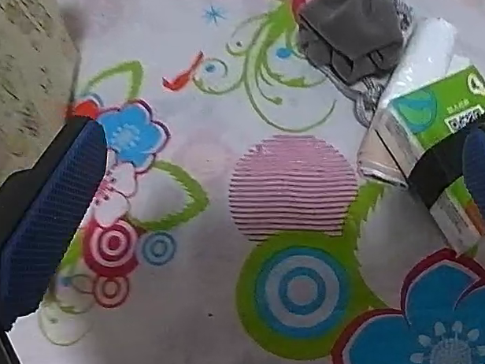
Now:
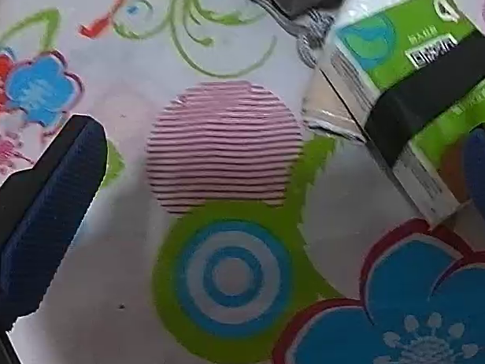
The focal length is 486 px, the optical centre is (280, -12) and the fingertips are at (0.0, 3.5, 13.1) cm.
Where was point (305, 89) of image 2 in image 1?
[360, 144]
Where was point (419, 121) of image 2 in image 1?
[453, 174]
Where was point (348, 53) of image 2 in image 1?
[400, 119]
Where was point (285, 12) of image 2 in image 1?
[344, 79]
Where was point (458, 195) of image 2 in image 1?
[480, 229]
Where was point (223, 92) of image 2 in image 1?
[292, 144]
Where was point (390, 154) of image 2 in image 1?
[428, 198]
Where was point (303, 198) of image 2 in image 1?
[358, 231]
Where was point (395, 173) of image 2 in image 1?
[432, 213]
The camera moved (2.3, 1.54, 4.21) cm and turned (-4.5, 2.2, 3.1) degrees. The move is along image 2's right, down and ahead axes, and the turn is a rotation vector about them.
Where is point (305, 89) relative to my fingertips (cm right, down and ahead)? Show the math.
Match in image 1: (360, 144)
Lens distortion: too large to triangulate
Depth by eye ≈ 17.7 cm
Right of the camera = (x - centre x) · depth / focal length = (305 - 280) · 17.7 / 486 = 0.9 cm
Down from the camera = (y - centre y) · depth / focal length = (89 - (-12)) · 17.7 / 486 = 3.7 cm
Offset = (right, down, depth) - fingertips = (0.9, 3.7, 17.7) - (0.0, 3.5, 13.1) = (0.9, 0.2, 4.6) cm
Between the fingers? no
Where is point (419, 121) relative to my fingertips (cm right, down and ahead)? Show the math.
Match in image 1: (453, 174)
Lens distortion: too large to triangulate
Depth by eye ≈ 13.9 cm
Right of the camera ≈ 4.2 cm
Down from the camera ≈ 4.0 cm
Offset = (right, down, depth) - fingertips = (4.2, 4.0, 13.9) - (0.0, 3.5, 13.1) = (4.2, 0.5, 0.8) cm
Between the fingers? maybe
